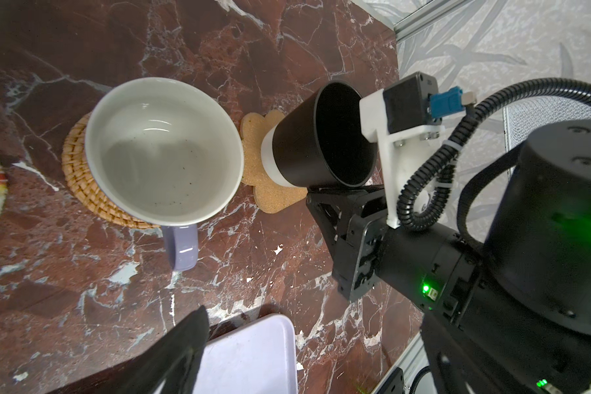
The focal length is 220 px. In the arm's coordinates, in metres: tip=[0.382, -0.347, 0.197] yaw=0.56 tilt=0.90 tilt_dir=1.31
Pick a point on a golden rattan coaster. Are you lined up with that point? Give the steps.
Golden rattan coaster: pixel (79, 177)
Spot straight below the gripper: (191, 263)
Gap right in the image ≈ -0.084 m
Gap up in the image ≈ 0.073 m
Image right, in the arm's axes = (cos(yaw), sin(yaw)) = (cos(0.56), sin(0.56)) = (0.847, 0.531)
Image up, in the arm's axes = (-sin(yaw), cos(yaw)) = (-0.531, 0.847)
Move = gap right * image right + gap up * image up = -0.084 * (0.847, 0.531) + 0.073 * (-0.531, 0.847) = (-0.110, 0.017) m
Target = tip + move = (0.382, -0.347) + (-0.110, 0.017) = (0.272, -0.330) m
Length of the move = sqrt((-0.110)^2 + 0.017^2) = 0.111 m
Lined up (within 0.02 m)? 0.111 >= 0.02, so no
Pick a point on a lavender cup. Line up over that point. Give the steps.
Lavender cup: pixel (163, 150)
Spot straight below the gripper: (191, 263)
Gap right in the image ≈ -0.031 m
Gap up in the image ≈ 0.102 m
Image right, in the arm's axes = (cos(yaw), sin(yaw)) = (cos(0.56), sin(0.56)) = (0.847, 0.531)
Image up, in the arm's axes = (-sin(yaw), cos(yaw)) = (-0.531, 0.847)
Move = gap right * image right + gap up * image up = -0.031 * (0.847, 0.531) + 0.102 * (-0.531, 0.847) = (-0.080, 0.070) m
Target = tip + move = (0.382, -0.347) + (-0.080, 0.070) = (0.302, -0.277) m
Length of the move = sqrt((-0.080)^2 + 0.070^2) = 0.106 m
Already lined up (within 0.02 m)? 0.106 >= 0.02, so no
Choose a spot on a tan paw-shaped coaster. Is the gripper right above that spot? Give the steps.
Tan paw-shaped coaster: pixel (273, 199)
Spot straight below the gripper: (191, 263)
Gap right in the image ≈ 0.091 m
Gap up in the image ≈ 0.066 m
Image right, in the arm's axes = (cos(yaw), sin(yaw)) = (cos(0.56), sin(0.56)) = (0.847, 0.531)
Image up, in the arm's axes = (-sin(yaw), cos(yaw)) = (-0.531, 0.847)
Move = gap right * image right + gap up * image up = 0.091 * (0.847, 0.531) + 0.066 * (-0.531, 0.847) = (0.042, 0.104) m
Target = tip + move = (0.382, -0.347) + (0.042, 0.104) = (0.424, -0.243) m
Length of the move = sqrt(0.042^2 + 0.104^2) = 0.112 m
Lined up (within 0.02 m)? 0.112 >= 0.02, so no
